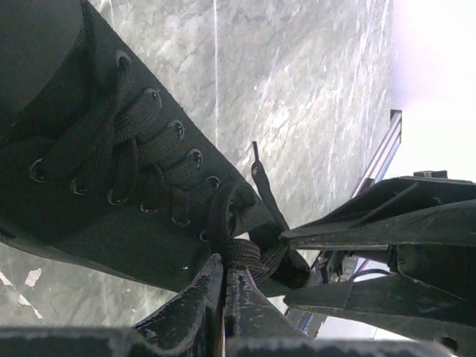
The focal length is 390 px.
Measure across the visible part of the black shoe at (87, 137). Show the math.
True span ≈ 8.8 cm
Edges: (56, 258), (115, 33)
Apparent span = sqrt((115 - 56)^2 + (258 - 33)^2) = 233 px
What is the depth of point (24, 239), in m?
0.139
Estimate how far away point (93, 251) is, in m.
0.160
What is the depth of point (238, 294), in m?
0.100
